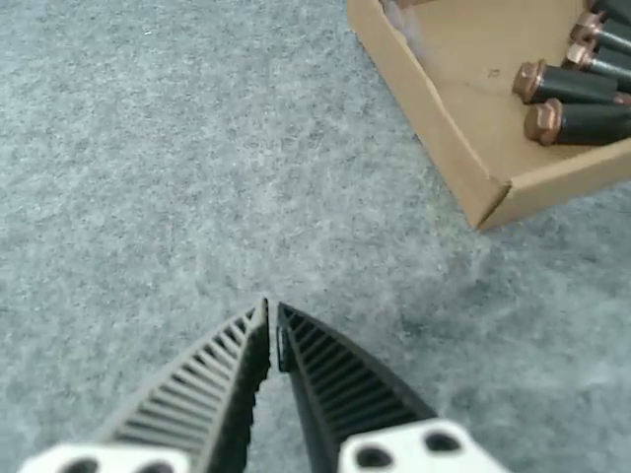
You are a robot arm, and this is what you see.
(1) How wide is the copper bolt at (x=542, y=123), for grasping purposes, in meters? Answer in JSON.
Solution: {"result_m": 0.019}
